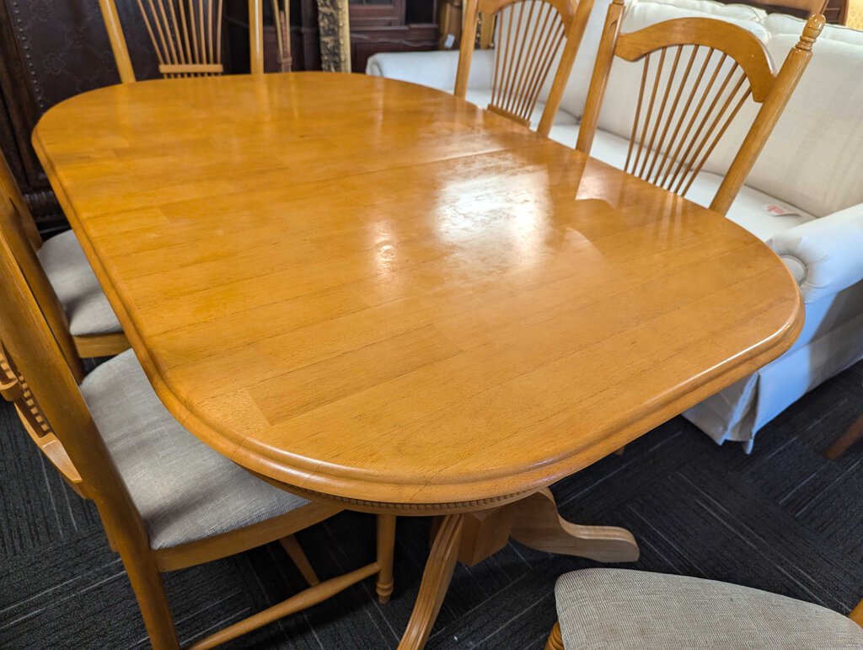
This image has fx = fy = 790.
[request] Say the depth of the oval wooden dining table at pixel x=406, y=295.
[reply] Roughly 1.176 meters
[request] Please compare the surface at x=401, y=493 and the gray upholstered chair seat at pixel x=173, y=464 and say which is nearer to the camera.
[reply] The surface at x=401, y=493
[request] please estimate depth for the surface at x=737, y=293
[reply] Roughly 1.246 meters
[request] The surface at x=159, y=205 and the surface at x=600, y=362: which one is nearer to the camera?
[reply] The surface at x=600, y=362
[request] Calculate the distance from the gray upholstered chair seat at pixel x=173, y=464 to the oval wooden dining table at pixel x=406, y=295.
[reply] Roughly 0.435 meters
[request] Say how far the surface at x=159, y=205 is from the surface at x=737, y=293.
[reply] Roughly 0.968 meters
